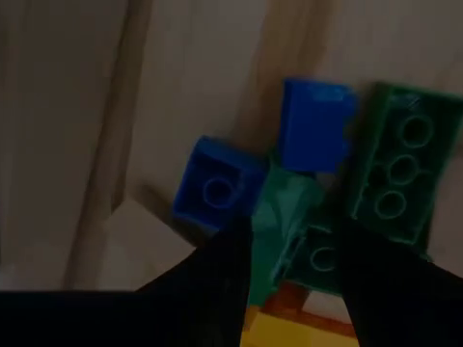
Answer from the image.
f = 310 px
Operator: camera image wise should i go up or down to be aiming at the green block at <412, 125>
Robot: up
Operator: How far do the fingertips need to slide left or right to match up with the green block at <412, 125>?
Robot: 48mm to the right
Operator: Along the approach direction, how far must the gripper still advance to reach the green block at <412, 125>?
Robot: roughly 29mm
